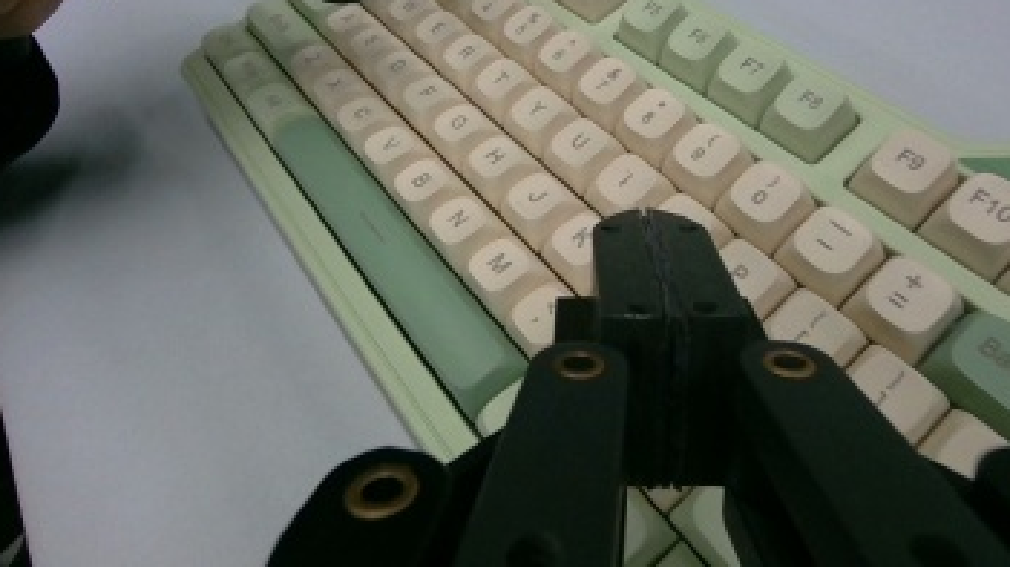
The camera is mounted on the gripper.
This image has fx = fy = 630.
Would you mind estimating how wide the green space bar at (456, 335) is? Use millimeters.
Best guess: 17 mm.
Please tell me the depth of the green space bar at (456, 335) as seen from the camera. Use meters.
Roughly 0.145 m from the viewpoint.
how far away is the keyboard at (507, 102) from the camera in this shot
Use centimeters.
The keyboard at (507, 102) sits about 18.4 cm away.
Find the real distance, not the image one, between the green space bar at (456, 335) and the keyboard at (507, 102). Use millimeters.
My estimate is 73 mm.
